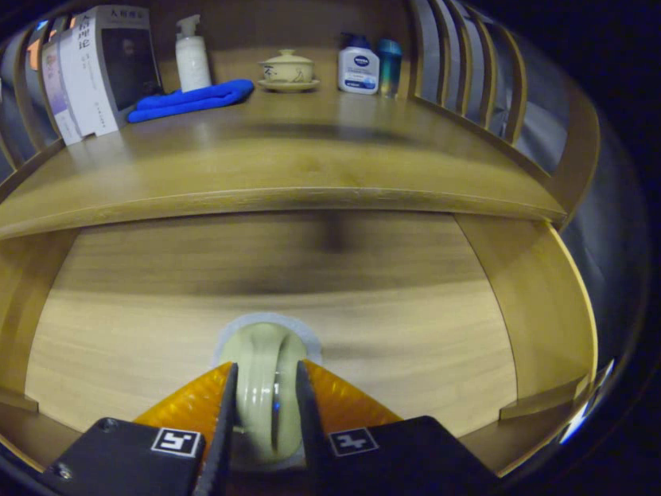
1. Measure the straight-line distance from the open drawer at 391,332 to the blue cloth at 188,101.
33.0 centimeters
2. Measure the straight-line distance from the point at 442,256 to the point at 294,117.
21.1 centimeters
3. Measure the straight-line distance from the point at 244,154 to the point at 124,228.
22.9 centimeters
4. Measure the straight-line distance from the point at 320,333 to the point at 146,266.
18.0 centimeters
